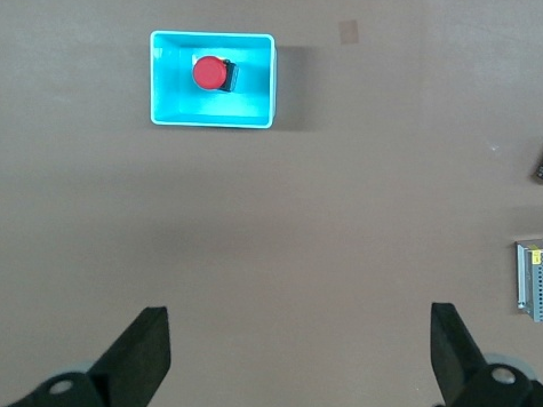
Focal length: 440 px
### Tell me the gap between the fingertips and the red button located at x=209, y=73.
Approximately 38.9 centimetres

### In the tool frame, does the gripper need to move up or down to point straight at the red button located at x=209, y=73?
Up

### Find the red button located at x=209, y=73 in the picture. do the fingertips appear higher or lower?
Lower

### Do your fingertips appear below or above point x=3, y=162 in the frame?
Below

